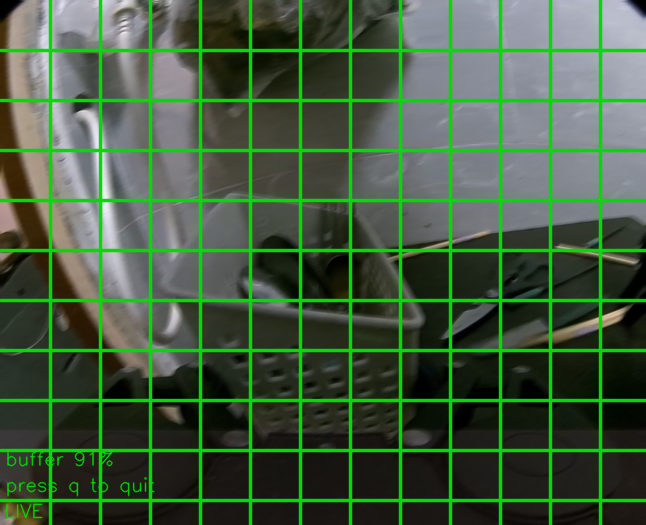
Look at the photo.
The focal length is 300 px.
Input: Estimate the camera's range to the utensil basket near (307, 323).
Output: It's about 90 mm away.
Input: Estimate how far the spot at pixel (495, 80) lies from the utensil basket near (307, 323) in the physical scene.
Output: I get 431 mm.
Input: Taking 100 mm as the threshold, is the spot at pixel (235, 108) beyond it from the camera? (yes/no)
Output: Yes.
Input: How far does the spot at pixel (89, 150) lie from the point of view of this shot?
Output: 326 mm, roughly.
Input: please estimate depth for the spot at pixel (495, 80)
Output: Looks like 306 mm.
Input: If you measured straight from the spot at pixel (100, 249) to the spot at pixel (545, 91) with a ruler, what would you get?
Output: Estimated: 715 mm.
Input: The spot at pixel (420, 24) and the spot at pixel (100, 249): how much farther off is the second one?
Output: The gap is 84 mm.
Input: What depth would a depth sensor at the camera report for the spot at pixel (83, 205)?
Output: Looks like 329 mm.
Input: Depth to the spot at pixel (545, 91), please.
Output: Roughly 297 mm.
